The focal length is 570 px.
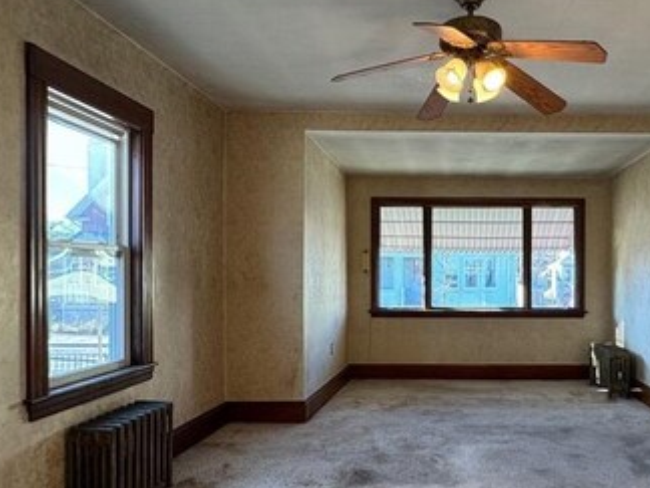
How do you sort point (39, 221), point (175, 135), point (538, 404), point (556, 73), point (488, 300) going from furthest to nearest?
point (488, 300) → point (538, 404) → point (175, 135) → point (556, 73) → point (39, 221)

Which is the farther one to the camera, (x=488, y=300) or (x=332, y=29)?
(x=488, y=300)

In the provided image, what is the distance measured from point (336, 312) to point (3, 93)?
4175 millimetres

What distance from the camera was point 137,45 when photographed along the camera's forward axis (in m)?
3.97

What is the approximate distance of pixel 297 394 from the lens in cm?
500

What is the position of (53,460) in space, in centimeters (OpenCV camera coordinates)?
(-127, 106, 304)

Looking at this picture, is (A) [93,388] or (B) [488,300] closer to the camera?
(A) [93,388]

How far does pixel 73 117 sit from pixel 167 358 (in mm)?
1625

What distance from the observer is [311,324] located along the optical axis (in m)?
5.36

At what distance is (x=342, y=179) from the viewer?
7.16m

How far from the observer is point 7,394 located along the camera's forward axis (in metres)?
2.81

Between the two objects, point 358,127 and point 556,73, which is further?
point 358,127

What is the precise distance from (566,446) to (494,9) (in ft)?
9.86

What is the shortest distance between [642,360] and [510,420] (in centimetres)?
178

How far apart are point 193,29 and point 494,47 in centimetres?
182

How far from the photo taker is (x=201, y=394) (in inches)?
184

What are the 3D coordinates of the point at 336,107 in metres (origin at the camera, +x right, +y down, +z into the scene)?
(0.14, -1.10, 4.92)

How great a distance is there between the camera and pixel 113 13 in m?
3.52

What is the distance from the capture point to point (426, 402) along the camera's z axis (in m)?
5.62

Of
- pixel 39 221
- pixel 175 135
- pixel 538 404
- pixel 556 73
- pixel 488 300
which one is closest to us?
pixel 39 221

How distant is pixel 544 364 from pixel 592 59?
16.4 ft

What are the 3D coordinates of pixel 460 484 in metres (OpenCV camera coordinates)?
(0.82, 1.46, 3.27)

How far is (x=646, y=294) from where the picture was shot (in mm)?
5206
